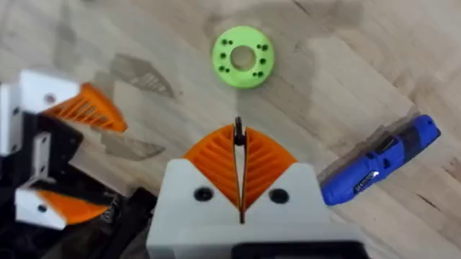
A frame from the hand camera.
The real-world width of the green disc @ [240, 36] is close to 8.9 cm.
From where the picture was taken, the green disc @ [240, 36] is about 36.8 cm away.
